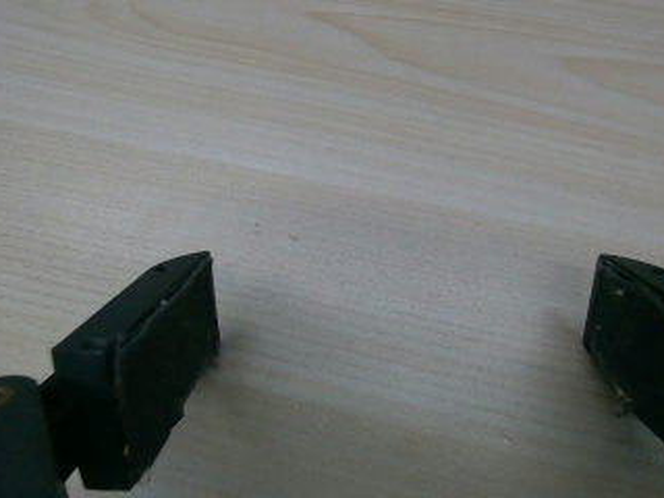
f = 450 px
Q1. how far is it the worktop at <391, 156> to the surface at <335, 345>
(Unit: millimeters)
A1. approx. 57 millimeters

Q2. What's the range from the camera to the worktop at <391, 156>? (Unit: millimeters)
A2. approx. 130 millimeters

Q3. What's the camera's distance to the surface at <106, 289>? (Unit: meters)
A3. approx. 0.115 meters

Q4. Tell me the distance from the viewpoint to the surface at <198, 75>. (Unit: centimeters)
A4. approx. 14.9 centimeters

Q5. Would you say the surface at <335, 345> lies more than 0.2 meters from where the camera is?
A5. no

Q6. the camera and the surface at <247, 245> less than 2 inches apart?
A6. no

